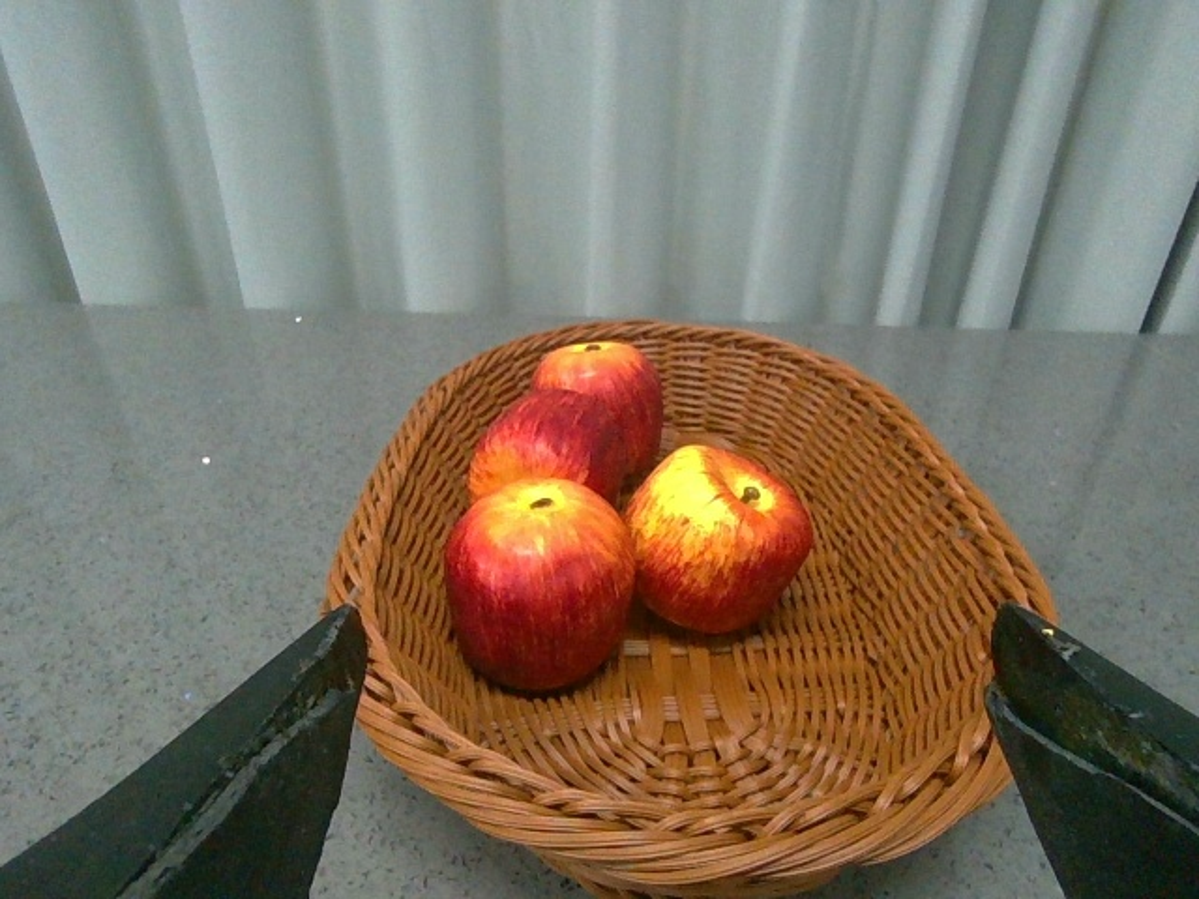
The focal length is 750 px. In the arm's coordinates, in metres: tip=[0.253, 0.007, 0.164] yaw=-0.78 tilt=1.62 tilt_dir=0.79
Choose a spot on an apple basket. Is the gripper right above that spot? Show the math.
Apple basket: pixel (881, 620)
Going straight down, the gripper lands: below the image
Offset right in the image ≈ 0.105 m
Offset up in the image ≈ 0.149 m
Image right, in the arm's axes = (cos(yaw), sin(yaw)) = (cos(-0.78), sin(-0.78)) = (0.711, -0.703)
Image up, in the arm's axes = (-sin(yaw), cos(yaw)) = (0.703, 0.711)
Move = offset right * image right + offset up * image up = 0.105 * (0.711, -0.703) + 0.149 * (0.703, 0.711) = (0.179, 0.032) m
Target = tip + move = (0.253, 0.007) + (0.179, 0.032) = (0.432, 0.039) m
Distance to move = sqrt(0.179^2 + 0.032^2) = 0.182 m
Lined up (within 0.02 m)? 0.182 >= 0.02, so no
